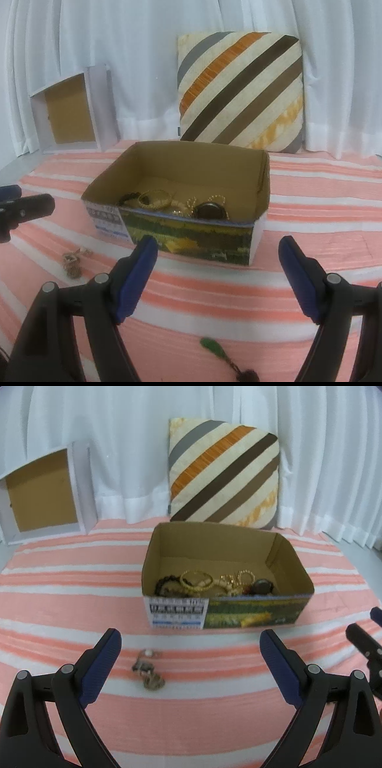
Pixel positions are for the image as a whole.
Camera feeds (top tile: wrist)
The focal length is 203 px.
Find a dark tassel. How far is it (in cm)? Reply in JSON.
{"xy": [218, 351], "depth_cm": 15.8}
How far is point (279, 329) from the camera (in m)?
0.178
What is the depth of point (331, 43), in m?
0.399
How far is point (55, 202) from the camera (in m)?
0.387
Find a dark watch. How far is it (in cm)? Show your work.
Position in the image: (210, 210)
Opposite edges: (192, 210), (226, 211)
Apparent span = √((226 - 192)² + (211 - 210)²) = 34 px
Real span ≈ 5.1 cm
Depth = focal length · real span / apparent span = 203 · 5.1 / 34 = 30.4 cm
